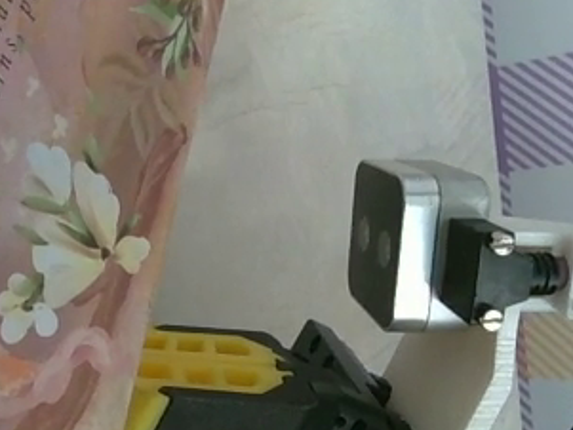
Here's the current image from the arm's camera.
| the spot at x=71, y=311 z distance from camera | 5.1 inches |
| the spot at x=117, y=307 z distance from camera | 5.4 inches |
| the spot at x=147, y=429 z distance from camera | 6.8 inches |
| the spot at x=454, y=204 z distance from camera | 7.4 inches |
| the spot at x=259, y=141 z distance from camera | 13.2 inches |
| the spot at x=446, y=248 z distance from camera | 7.4 inches |
